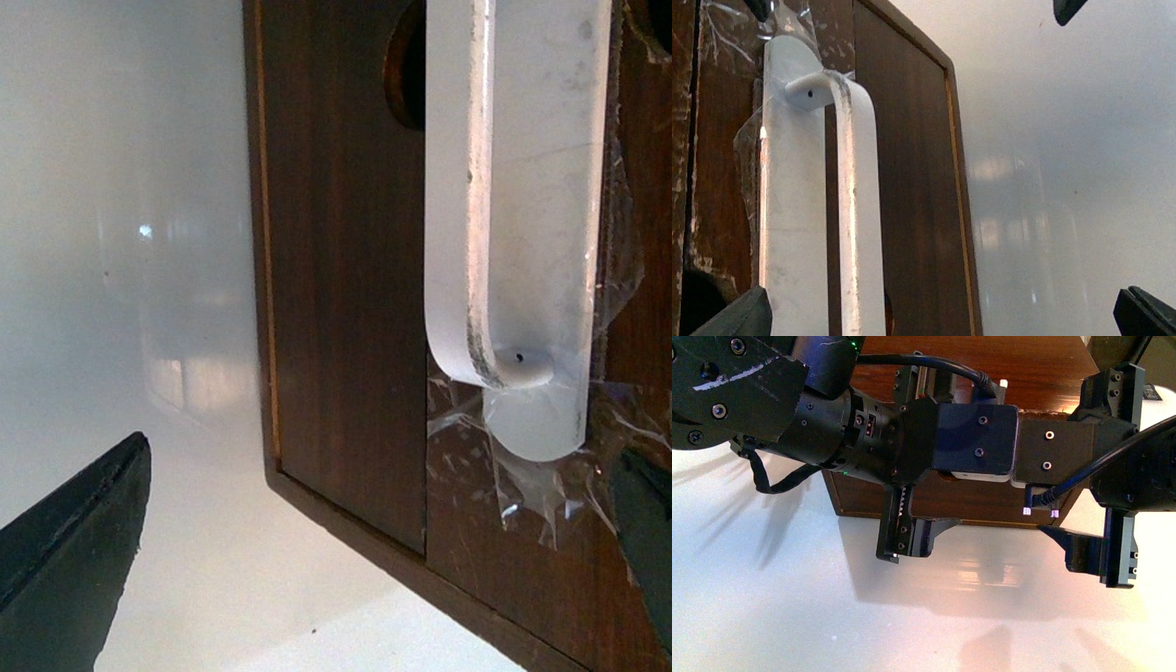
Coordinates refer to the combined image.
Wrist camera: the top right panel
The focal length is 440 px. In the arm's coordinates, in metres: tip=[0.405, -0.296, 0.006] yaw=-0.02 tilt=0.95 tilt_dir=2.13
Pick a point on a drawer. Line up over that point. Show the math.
Drawer: pixel (726, 134)
Going straight down, the gripper lands at: (1104, 305)
Error right in the picture ≈ -0.066 m
Error up in the picture ≈ 0.049 m
Picture right, in the arm's axes = (cos(yaw), sin(yaw)) = (cos(-0.02), sin(-0.02)) = (1.000, -0.020)
Picture up, in the arm's axes = (-sin(yaw), cos(yaw)) = (0.020, 1.000)
Move = error right × picture right + error up × picture up = -0.066 × (1.000, -0.020) + 0.049 × (0.020, 1.000) = (-0.065, 0.050) m
Goal = tip + move = (0.405, -0.296) + (-0.065, 0.050) = (0.340, -0.246) m
Distance to move = √((-0.065)² + 0.050²) = 0.082 m
Lined up before moving (within 0.02 m)? 0.082 ≥ 0.02, so no
